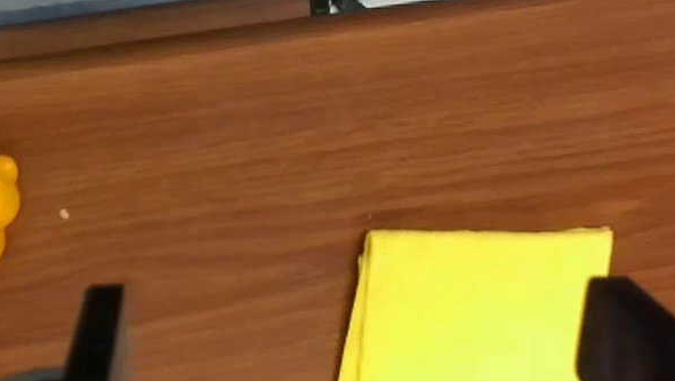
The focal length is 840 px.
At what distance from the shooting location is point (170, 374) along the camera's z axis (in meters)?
0.487

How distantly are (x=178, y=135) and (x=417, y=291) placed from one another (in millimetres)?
174

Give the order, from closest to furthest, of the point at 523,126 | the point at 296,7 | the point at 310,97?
1. the point at 310,97
2. the point at 523,126
3. the point at 296,7

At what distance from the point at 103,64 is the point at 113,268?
114 millimetres

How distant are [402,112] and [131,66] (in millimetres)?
153

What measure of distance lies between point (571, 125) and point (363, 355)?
18.2 cm

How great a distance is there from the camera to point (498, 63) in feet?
1.604

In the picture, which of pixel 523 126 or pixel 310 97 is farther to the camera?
pixel 523 126

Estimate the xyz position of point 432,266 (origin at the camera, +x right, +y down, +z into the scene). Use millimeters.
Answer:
(55, 45, 511)

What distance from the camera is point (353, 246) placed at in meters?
0.498

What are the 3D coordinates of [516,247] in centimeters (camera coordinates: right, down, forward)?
(10.6, 3.5, 52.4)

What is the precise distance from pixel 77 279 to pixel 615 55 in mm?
332

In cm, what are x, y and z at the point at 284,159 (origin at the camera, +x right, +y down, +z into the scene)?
(-3.0, -1.7, 46.7)

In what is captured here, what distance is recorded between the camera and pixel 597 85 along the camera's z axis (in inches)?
20.19

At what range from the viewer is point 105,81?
42.3cm

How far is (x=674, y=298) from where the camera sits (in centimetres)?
58.0

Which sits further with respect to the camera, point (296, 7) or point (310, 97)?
point (296, 7)

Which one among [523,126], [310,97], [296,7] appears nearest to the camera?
[310,97]

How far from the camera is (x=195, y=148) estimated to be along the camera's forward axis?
1.475 feet

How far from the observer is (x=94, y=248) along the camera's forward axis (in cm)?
44.9

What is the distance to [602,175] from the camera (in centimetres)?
53.3

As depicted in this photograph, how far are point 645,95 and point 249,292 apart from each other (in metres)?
0.259
